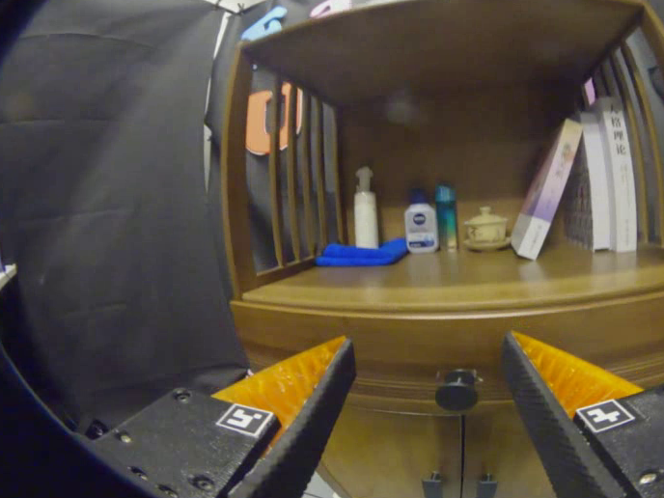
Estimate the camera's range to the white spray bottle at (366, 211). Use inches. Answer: Approximately 23.8 inches.
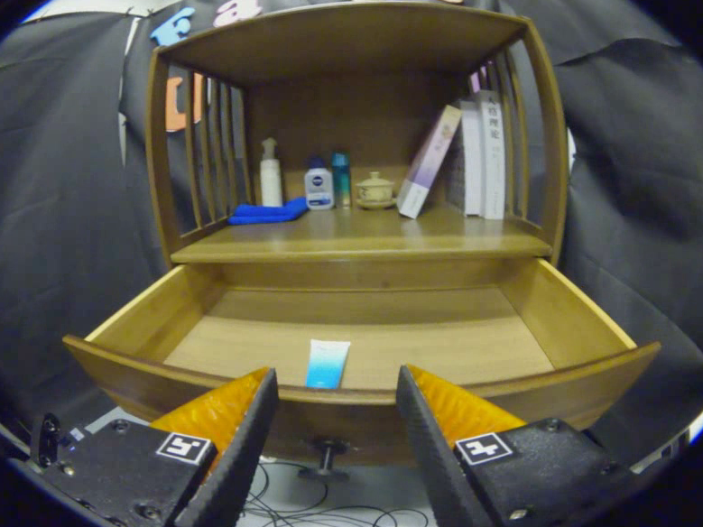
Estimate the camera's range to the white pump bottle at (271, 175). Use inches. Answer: Approximately 23.9 inches.
